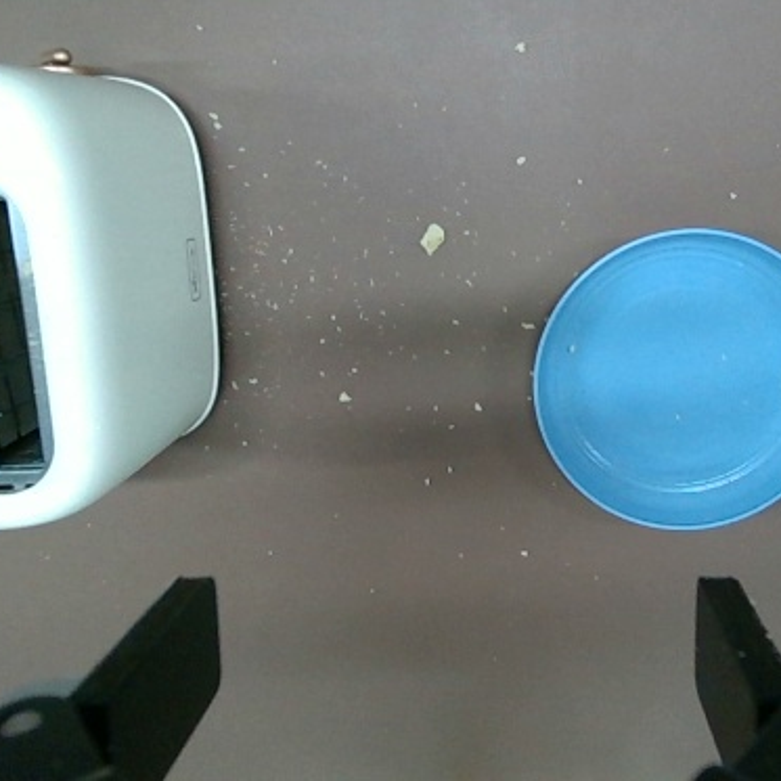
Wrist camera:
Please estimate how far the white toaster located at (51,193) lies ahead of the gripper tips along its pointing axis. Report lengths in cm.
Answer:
20.6
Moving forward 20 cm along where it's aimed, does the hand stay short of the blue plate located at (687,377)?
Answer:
yes
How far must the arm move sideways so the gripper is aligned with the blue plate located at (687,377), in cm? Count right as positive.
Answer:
12.6
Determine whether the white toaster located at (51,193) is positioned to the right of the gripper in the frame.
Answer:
no
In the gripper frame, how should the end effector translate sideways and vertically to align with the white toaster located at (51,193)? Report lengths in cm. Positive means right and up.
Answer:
(-19.7, 8.7)
